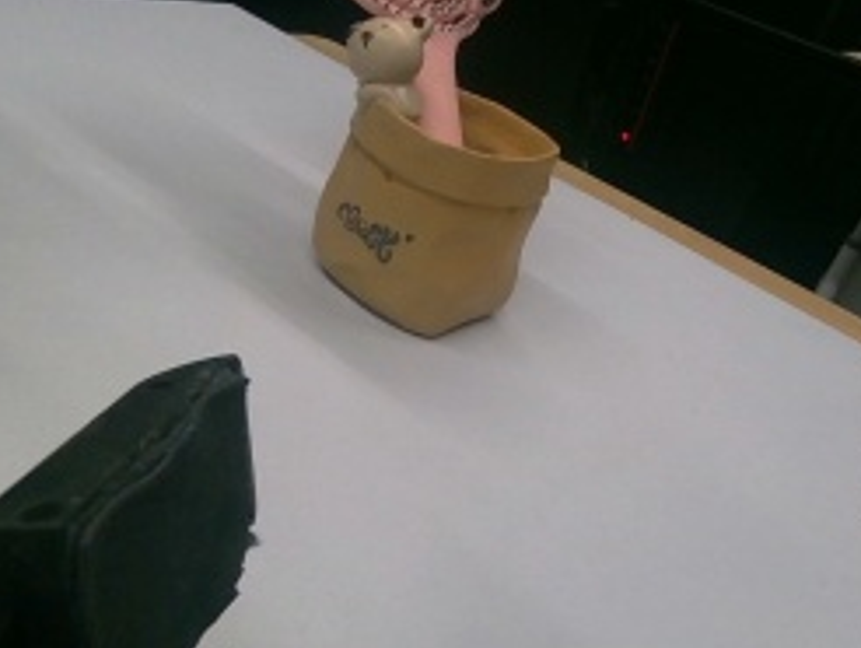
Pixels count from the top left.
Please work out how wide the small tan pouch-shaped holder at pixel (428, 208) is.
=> ~77 mm
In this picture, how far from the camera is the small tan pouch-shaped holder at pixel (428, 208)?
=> ~268 mm
